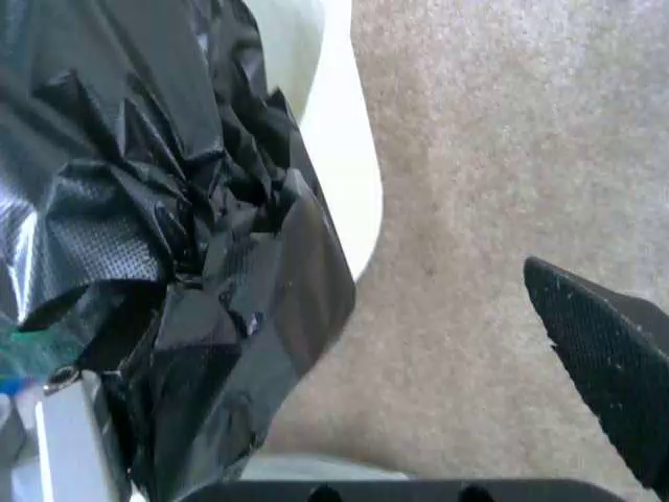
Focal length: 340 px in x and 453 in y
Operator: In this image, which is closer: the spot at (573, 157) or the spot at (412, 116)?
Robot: the spot at (573, 157)
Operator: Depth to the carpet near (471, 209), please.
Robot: about 39.5 centimeters
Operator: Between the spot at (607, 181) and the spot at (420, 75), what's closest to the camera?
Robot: the spot at (607, 181)
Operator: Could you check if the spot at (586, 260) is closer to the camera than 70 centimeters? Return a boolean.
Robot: true
